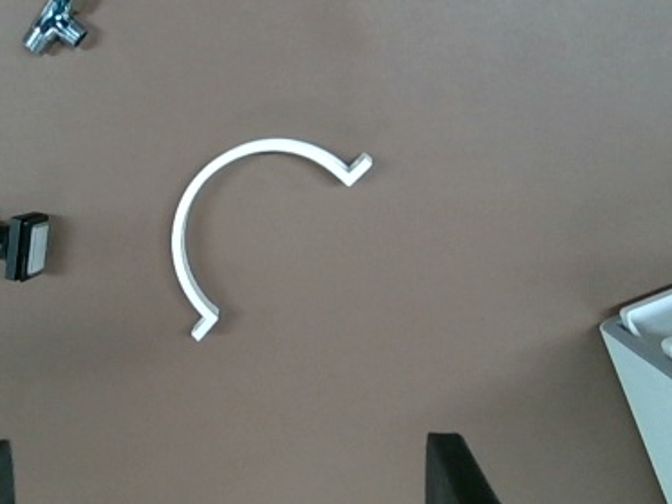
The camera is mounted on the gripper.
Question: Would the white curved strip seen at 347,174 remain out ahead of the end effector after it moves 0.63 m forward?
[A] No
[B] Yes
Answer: A

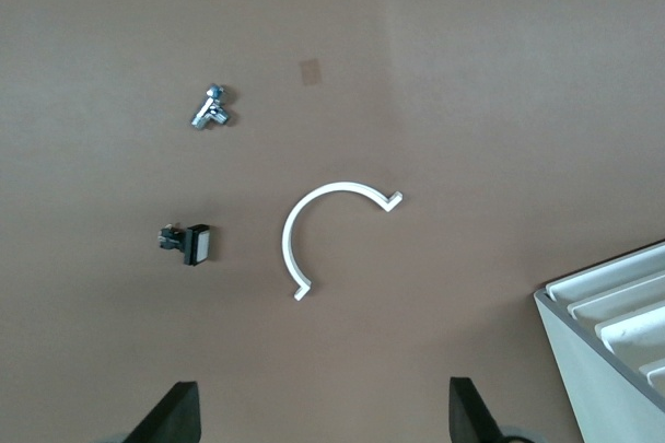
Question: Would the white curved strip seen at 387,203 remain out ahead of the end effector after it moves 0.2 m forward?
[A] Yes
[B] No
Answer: A

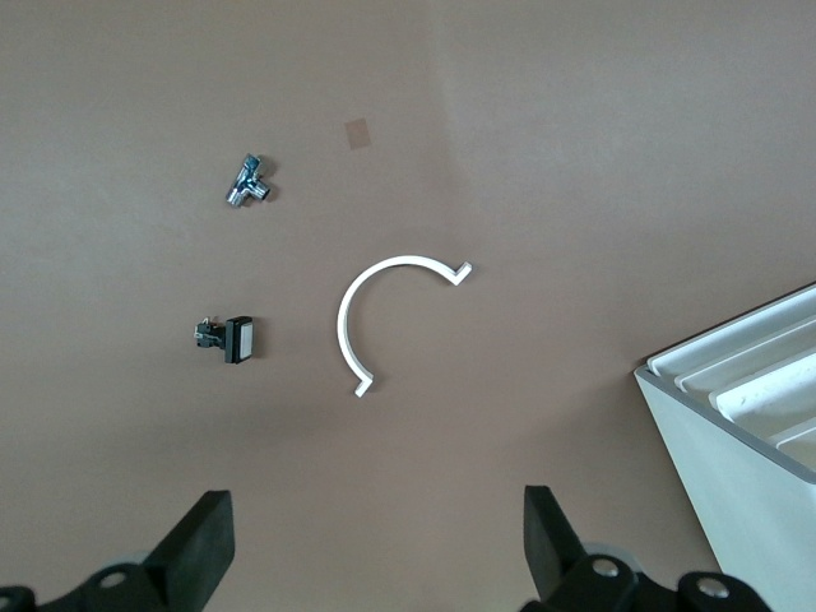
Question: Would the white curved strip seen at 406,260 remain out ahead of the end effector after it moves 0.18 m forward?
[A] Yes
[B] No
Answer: A

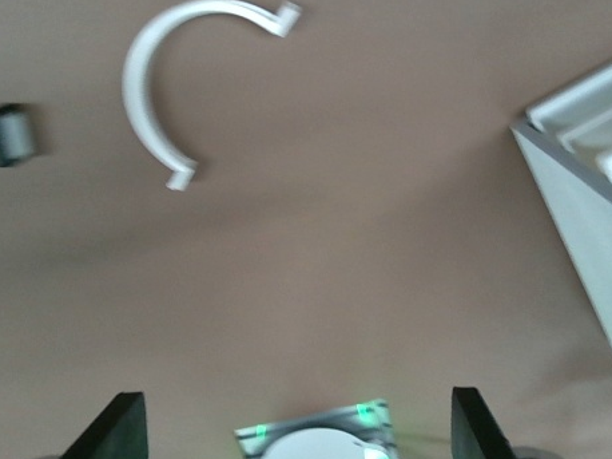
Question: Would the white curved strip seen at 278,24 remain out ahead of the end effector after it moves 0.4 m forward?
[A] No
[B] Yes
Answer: A

